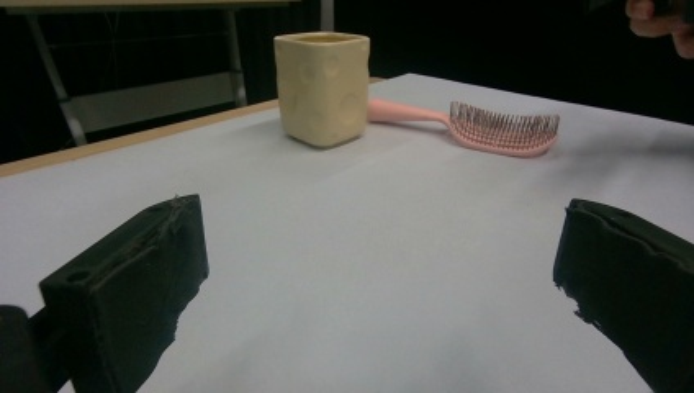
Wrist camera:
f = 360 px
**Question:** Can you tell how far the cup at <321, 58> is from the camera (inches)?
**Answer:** Approx. 13.4 inches

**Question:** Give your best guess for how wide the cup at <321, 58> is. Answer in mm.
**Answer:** Approx. 97 millimeters

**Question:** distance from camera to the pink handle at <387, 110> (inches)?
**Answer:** Approx. 17.9 inches

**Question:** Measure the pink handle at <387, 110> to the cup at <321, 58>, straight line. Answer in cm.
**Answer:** Approx. 13.8 centimeters

